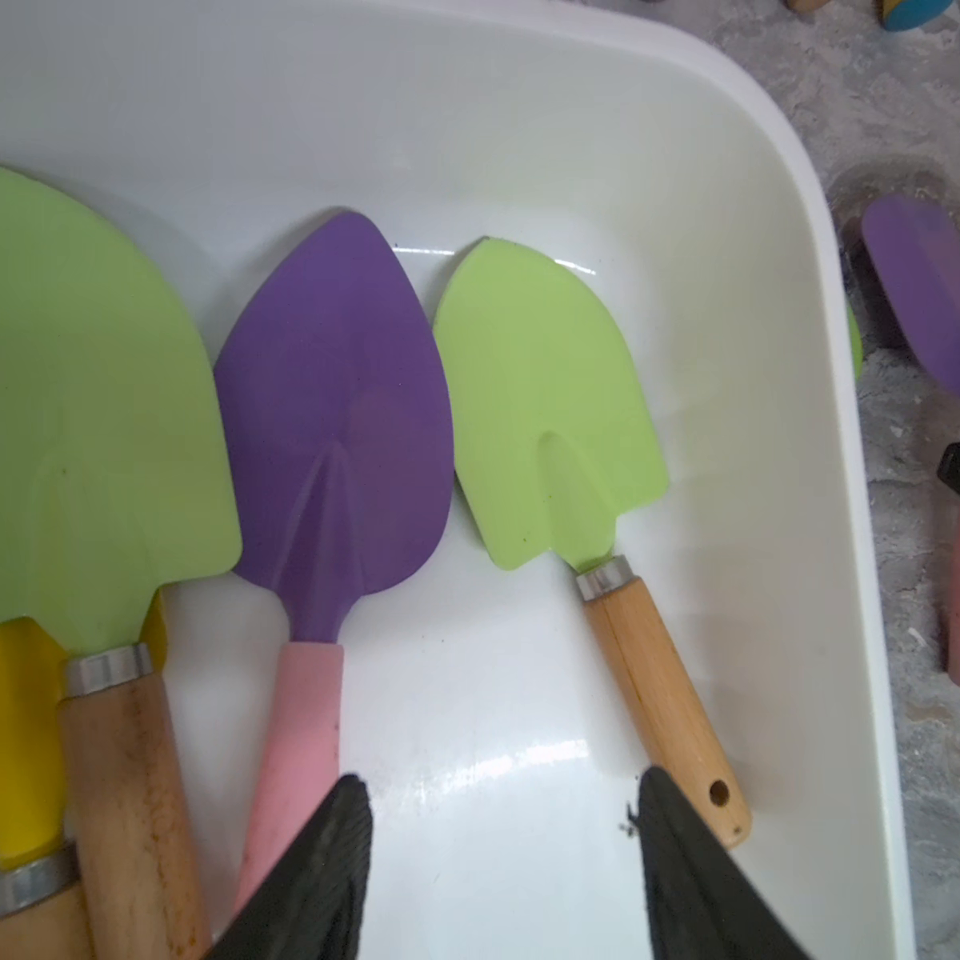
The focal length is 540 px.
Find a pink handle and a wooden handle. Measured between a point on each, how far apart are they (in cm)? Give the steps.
Pink handle: pixel (302, 754), depth ≈ 13.6 cm
Wooden handle: pixel (654, 682), depth ≈ 16.5 cm
Difference across the image ≈ 9.7 cm
Depth difference = 16.5 − 13.6 = 2.9 cm
Total distance = √(difference across the image² + depth difference²) = √(9.7² + 2.9²) = 10.1 cm
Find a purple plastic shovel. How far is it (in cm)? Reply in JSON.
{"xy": [328, 371], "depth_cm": 14.8}
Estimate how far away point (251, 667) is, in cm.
15.2
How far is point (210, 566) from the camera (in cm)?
13.5
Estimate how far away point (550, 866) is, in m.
0.178
